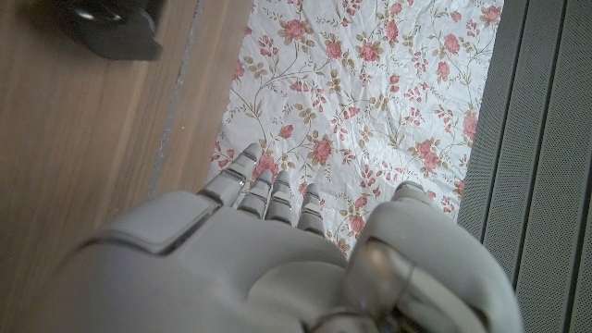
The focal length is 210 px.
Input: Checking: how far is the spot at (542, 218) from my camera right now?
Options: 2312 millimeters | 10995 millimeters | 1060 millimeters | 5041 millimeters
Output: 1060 millimeters
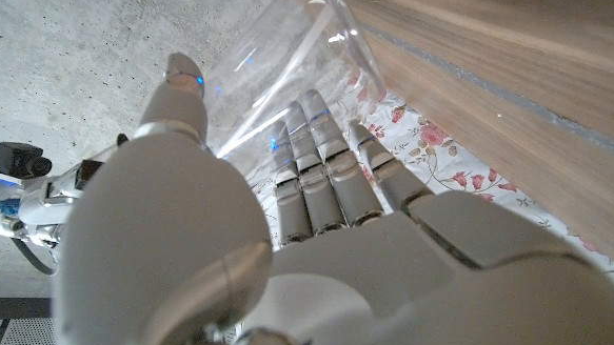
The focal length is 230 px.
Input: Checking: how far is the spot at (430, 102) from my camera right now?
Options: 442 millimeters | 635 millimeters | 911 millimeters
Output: 442 millimeters
